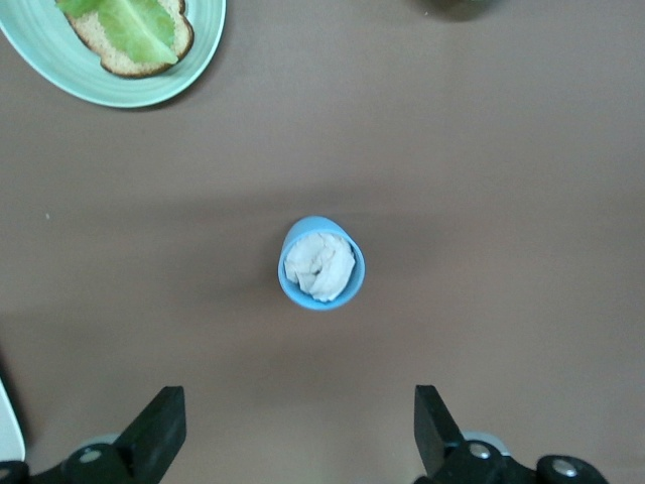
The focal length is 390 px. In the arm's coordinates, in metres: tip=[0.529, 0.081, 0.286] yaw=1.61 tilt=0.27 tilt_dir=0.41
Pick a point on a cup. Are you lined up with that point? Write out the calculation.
Cup: at (314, 224)
Going straight down, the gripper lands at: (291, 241)
Gap right in the image ~ 0.024 m
Gap up in the image ~ 0.008 m
Image right, in the arm's axes = (cos(yaw), sin(yaw)) = (cos(1.61), sin(1.61)) = (-0.039, 0.999)
Image up, in the arm's axes = (-sin(yaw), cos(yaw)) = (-0.999, -0.039)
Move = gap right * image right + gap up * image up = 0.024 * (-0.039, 0.999) + 0.008 * (-0.999, -0.039) = (-0.009, 0.024) m
New position = tip + move = (0.529, 0.081) + (-0.009, 0.024) = (0.520, 0.105) m
Length of the move = sqrt((-0.009)**2 + 0.024**2) = 0.026 m
Lined up (within 0.02 m)? 0.026 >= 0.02, so no
